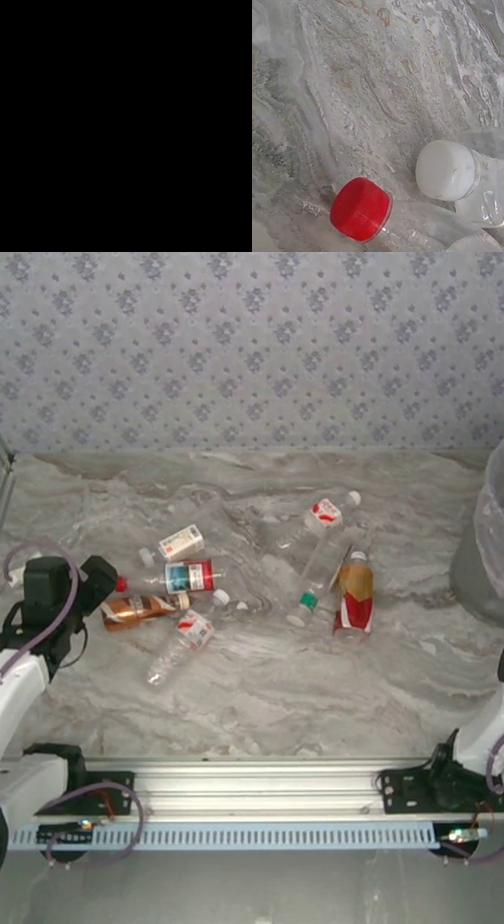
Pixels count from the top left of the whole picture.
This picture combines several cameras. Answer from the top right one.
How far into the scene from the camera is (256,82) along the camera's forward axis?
221mm

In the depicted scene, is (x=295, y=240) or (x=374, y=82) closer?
(x=295, y=240)

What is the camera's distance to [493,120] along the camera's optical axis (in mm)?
348

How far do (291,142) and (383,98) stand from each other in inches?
3.30

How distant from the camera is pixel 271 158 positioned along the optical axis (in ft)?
0.700

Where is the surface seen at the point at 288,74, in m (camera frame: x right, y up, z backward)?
(-0.057, 0.033, -0.236)

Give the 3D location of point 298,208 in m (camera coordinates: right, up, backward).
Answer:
(-0.047, -0.049, -0.215)

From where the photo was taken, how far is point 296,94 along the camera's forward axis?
235mm

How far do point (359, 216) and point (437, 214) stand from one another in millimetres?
56

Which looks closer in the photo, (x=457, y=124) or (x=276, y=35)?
(x=276, y=35)

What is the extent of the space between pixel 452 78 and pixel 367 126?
10.7cm

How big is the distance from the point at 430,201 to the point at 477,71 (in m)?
0.144

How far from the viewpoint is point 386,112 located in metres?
0.276

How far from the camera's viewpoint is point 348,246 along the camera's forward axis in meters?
0.227

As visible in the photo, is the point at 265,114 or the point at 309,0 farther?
the point at 309,0

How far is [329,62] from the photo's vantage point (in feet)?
0.844

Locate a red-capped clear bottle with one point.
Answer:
[360, 208]

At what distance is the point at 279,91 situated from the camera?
0.229 metres
